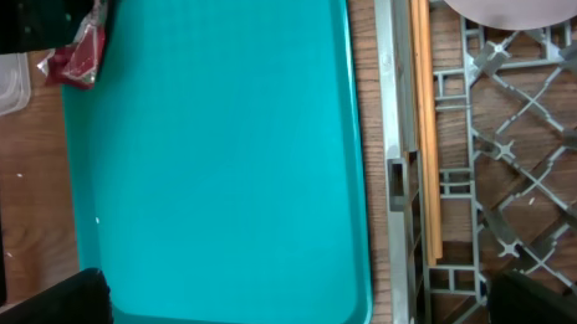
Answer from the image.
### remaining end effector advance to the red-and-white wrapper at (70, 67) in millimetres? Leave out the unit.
318

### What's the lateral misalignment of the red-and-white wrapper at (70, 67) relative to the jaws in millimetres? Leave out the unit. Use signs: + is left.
229

